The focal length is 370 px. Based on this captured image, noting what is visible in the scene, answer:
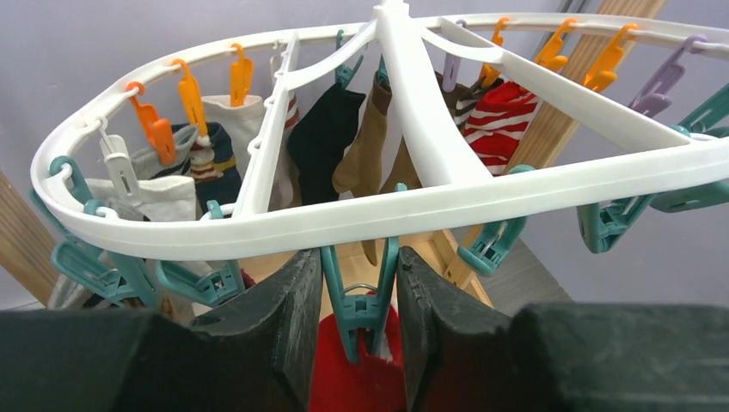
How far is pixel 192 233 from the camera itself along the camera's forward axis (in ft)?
0.433

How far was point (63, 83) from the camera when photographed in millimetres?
380

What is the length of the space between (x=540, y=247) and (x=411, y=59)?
0.668 meters

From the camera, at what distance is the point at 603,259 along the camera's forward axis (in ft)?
2.151

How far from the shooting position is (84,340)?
0.033m

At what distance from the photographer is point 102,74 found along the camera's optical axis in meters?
0.388

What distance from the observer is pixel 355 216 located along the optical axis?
129mm

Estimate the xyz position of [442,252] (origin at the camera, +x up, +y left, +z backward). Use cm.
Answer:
(-8.4, -14.8, -70.4)

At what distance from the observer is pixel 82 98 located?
39.7cm

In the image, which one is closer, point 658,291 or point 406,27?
point 406,27

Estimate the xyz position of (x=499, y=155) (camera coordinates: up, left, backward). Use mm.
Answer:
(63, -160, -439)

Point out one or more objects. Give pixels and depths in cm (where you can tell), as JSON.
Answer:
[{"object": "teal clip", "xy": [361, 313], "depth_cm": 14.4}, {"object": "white hanger", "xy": [413, 206]}, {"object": "red sock", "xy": [361, 378], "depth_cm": 15.6}]

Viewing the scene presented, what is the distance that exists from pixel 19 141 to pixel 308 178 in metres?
0.325

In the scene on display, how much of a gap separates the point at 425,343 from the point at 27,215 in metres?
0.355

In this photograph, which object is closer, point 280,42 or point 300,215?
point 300,215

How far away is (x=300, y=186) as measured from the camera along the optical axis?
531mm
